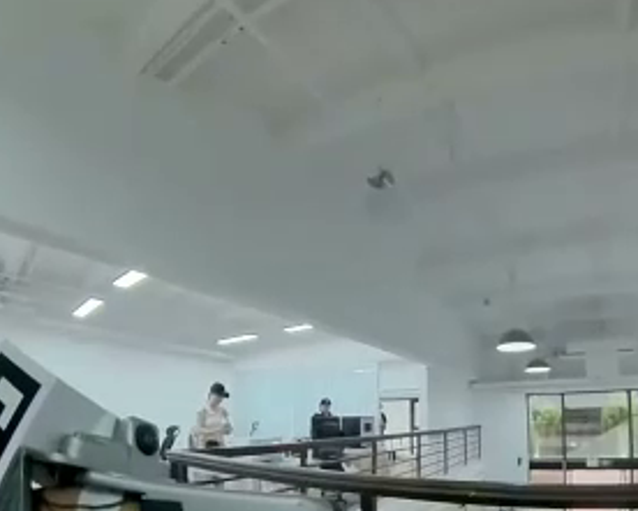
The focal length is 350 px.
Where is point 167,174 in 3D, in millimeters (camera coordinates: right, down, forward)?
(-1075, -597, 2617)

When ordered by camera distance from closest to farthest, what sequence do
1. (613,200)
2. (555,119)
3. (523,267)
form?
(555,119) → (613,200) → (523,267)

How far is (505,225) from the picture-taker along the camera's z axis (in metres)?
3.872

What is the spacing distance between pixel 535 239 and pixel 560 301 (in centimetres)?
185.7

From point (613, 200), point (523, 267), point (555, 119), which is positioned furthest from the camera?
point (523, 267)

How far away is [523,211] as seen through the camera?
11.787 feet

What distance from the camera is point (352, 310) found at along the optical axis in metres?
3.933

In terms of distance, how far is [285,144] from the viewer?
3.368 m

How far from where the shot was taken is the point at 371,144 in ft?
10.609

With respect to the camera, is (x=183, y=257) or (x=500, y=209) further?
(x=500, y=209)

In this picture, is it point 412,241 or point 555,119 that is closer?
point 555,119

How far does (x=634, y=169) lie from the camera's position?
263.5cm

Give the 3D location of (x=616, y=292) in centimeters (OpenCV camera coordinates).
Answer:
(466.8, 28.9, 431.3)

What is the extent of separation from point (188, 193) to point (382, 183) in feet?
4.589

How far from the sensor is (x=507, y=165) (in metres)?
3.128

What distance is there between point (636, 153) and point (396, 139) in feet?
7.370

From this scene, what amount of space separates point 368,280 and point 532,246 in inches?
87.25

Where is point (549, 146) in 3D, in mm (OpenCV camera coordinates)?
(1968, -1115, 2792)

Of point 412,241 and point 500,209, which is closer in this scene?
point 500,209

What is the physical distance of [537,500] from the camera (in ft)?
2.387

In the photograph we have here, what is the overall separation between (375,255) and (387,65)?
2198 millimetres

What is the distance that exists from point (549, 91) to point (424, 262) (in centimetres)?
291.3

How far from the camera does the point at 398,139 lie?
3.144 meters
